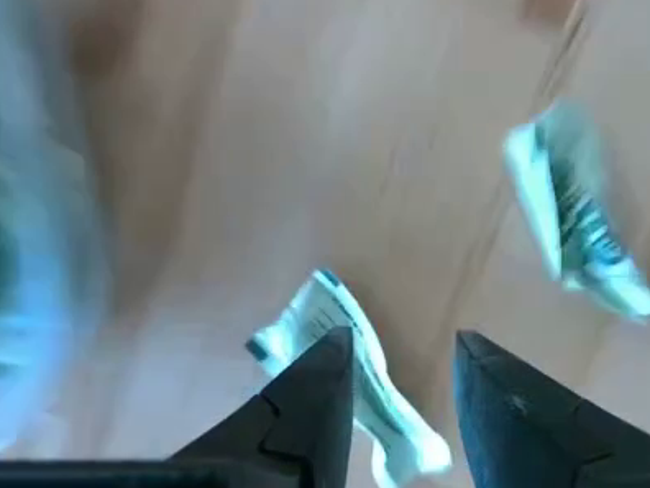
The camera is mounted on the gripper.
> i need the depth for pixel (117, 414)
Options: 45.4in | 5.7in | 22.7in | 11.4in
5.7in
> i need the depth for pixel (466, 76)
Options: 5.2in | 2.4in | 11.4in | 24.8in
5.2in
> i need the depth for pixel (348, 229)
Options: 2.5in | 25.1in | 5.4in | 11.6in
5.4in
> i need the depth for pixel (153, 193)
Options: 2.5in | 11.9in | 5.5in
5.5in
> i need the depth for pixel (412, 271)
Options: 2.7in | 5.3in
5.3in
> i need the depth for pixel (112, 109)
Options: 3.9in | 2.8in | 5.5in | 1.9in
5.5in
